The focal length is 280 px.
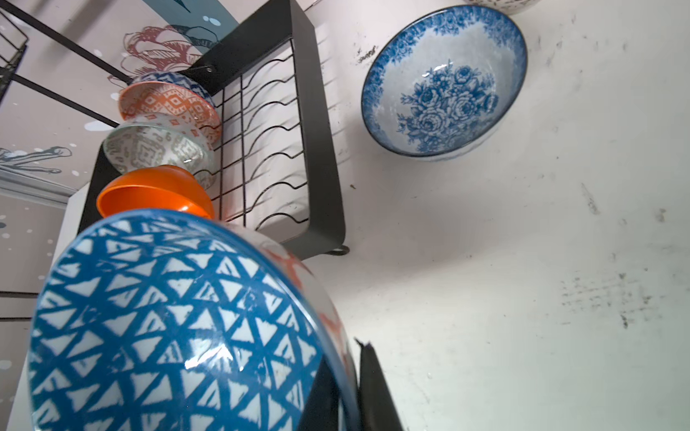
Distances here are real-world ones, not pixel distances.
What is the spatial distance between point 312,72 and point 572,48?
225 mm

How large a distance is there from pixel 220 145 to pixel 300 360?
12.76 inches

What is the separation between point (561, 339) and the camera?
176 mm

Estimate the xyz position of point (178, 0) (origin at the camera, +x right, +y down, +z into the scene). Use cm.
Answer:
(-24.8, -30.1, 40.6)

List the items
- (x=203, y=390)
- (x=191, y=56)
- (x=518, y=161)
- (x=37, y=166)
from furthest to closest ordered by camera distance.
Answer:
(x=37, y=166), (x=191, y=56), (x=518, y=161), (x=203, y=390)

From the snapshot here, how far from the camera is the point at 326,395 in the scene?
0.073 meters

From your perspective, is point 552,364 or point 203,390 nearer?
point 203,390

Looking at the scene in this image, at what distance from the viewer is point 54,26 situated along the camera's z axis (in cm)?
40.9

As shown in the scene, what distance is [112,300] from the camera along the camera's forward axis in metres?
0.128

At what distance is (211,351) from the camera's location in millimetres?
136

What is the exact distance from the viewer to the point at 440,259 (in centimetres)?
22.2

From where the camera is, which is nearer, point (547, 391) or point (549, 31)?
point (547, 391)

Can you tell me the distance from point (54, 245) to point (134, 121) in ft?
2.036

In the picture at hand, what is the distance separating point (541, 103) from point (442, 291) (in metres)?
0.157

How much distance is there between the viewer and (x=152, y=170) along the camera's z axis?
29.7cm

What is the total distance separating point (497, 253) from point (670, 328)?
0.089 m

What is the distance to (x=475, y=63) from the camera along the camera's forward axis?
225 mm

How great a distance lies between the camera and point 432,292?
220mm

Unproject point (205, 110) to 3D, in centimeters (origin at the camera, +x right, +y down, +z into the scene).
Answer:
(-17.9, -12.6, 35.4)

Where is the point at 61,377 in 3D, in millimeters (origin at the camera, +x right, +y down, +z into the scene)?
(-120, 64, 124)

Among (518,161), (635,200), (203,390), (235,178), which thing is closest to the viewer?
(203,390)

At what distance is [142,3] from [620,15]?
565mm
